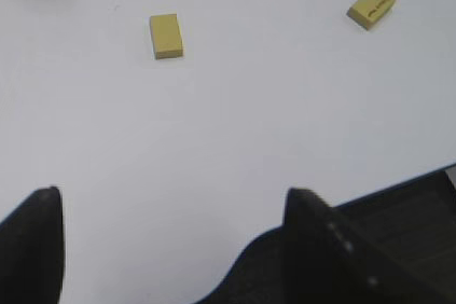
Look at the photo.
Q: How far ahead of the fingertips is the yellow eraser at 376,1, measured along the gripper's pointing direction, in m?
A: 0.312
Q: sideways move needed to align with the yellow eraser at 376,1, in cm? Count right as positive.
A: 16.5
